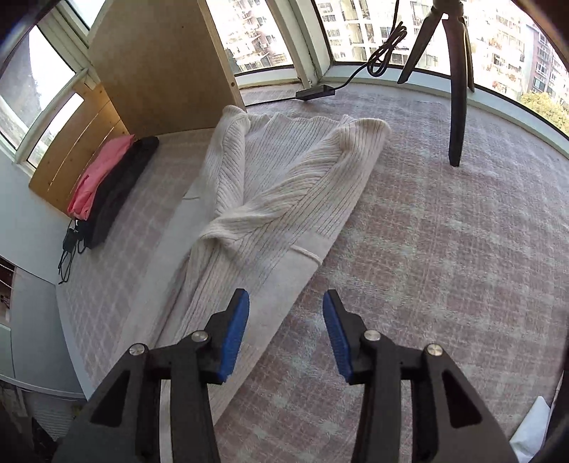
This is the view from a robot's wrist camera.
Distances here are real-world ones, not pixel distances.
dist pixel x=331, y=374 to pixel x=297, y=302	7 centimetres
pixel x=254, y=52 distance from pixel x=172, y=333	49 centimetres
farther of pixel x=218, y=194 and pixel x=297, y=302	Pixel x=218, y=194
farther of pixel x=254, y=52 and pixel x=172, y=333	Pixel x=254, y=52
